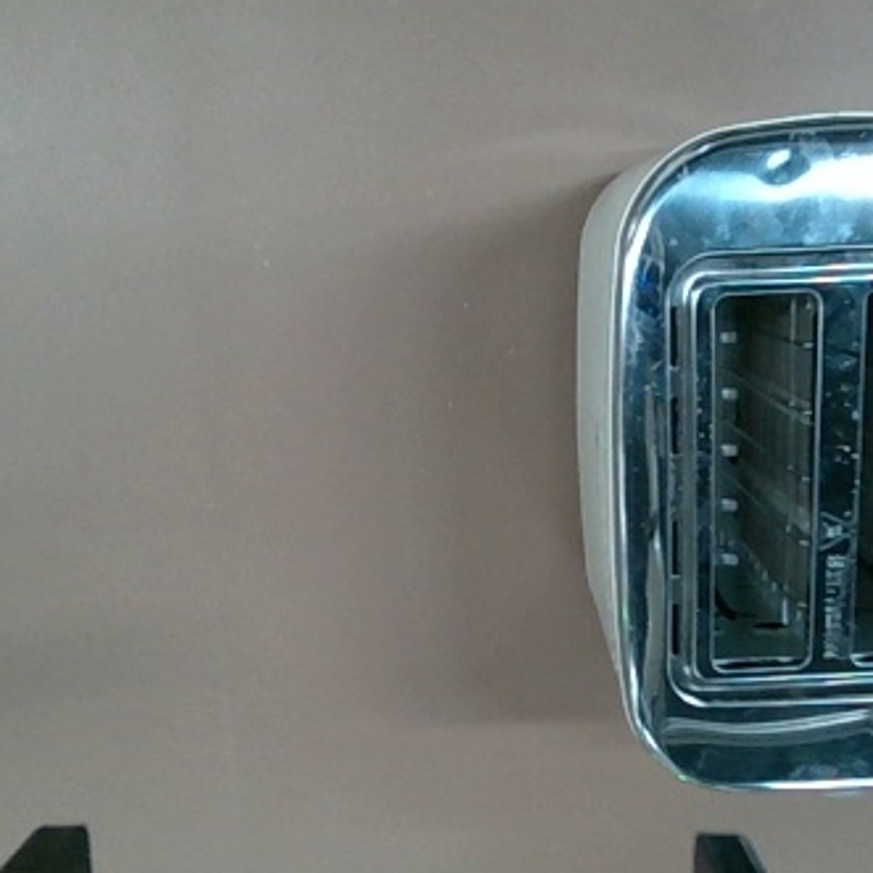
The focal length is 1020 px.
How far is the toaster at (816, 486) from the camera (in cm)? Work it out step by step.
Real size ~ 24.6 cm
Edge pixels: (816, 117), (816, 787)
Size in pixels = 787 - 117 = 670 px
Distance from the camera = focal length * real size / size in pixels = 1020 * 24.6 / 670 = 37.5 cm
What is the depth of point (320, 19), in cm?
49.7
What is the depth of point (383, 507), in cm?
55.4
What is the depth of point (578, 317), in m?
0.514
